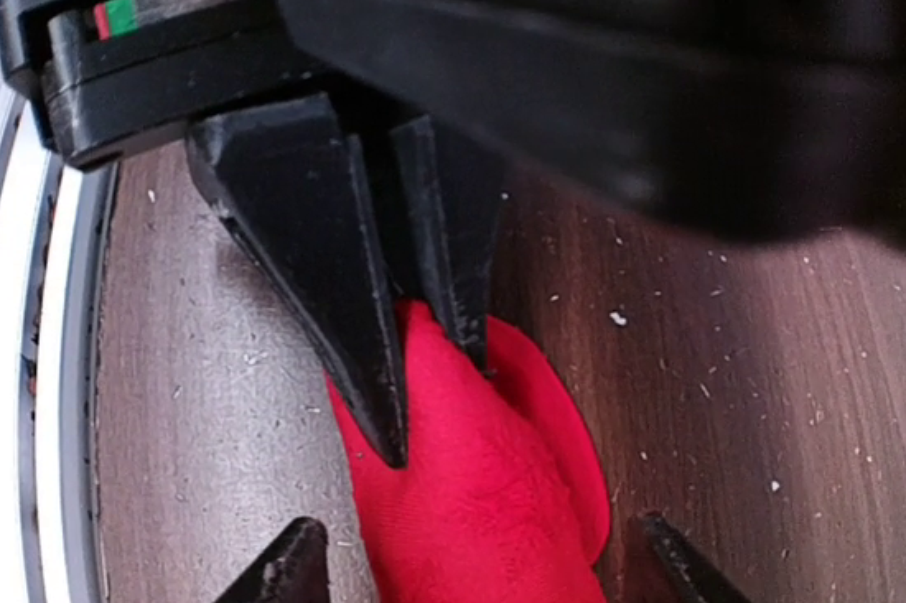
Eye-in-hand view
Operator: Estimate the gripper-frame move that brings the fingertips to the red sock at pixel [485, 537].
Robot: 0.001 metres right / 0.000 metres up / 0.002 metres forward
